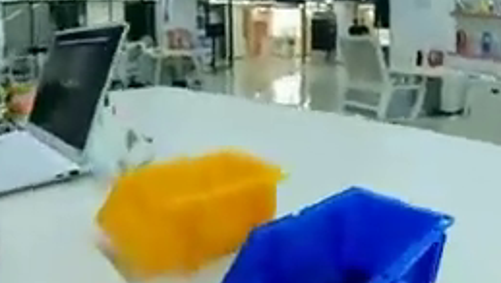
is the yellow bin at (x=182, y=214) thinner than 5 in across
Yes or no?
No.
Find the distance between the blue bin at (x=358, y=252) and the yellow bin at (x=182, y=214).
Roughly 6.6 in.
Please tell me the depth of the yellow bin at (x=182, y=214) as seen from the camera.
Roughly 14.2 in.
